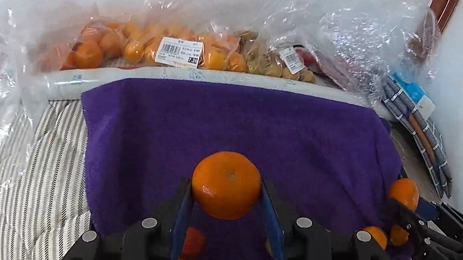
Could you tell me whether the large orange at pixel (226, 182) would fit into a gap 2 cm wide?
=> no
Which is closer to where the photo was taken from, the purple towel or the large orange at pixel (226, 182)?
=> the large orange
